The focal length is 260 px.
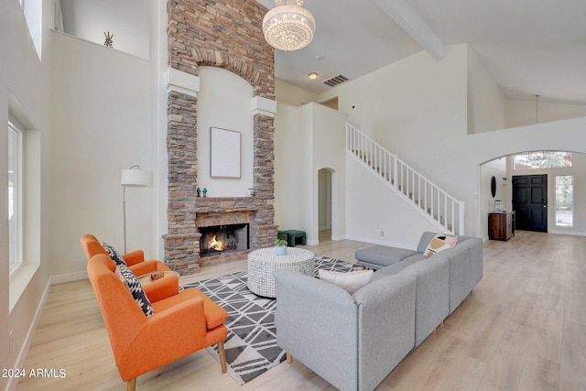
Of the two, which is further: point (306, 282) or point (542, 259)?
point (542, 259)

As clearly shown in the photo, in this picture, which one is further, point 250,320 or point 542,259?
point 542,259

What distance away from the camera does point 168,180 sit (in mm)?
4434

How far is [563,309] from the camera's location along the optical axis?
9.67 feet

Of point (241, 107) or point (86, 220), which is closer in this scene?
point (86, 220)

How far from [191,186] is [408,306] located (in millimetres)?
3941

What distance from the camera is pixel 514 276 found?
4.12 m

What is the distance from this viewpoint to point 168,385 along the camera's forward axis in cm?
184

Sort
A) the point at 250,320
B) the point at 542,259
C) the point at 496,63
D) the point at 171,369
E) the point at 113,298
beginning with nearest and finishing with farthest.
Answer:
the point at 113,298
the point at 171,369
the point at 250,320
the point at 542,259
the point at 496,63

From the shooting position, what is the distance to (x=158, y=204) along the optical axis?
4434 millimetres

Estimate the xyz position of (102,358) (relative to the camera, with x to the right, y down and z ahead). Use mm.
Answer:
(-1612, 1376, 2160)

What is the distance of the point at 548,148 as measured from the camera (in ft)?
16.6

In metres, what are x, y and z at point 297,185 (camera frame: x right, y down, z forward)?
(0.11, -0.28, 7.01)

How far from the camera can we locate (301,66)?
7.65 m

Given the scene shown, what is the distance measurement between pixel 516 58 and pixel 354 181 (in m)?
4.63

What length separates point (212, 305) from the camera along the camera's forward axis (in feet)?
6.94

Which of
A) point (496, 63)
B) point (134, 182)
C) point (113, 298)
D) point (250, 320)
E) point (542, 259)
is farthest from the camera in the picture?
point (496, 63)

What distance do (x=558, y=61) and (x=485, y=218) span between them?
3817 millimetres

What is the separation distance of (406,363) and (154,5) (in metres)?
6.42

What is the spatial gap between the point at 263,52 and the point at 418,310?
5737 millimetres

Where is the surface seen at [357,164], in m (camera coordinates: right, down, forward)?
(1.85, -0.89, 7.32)

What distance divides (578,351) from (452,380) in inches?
52.3

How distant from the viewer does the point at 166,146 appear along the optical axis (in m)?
4.50
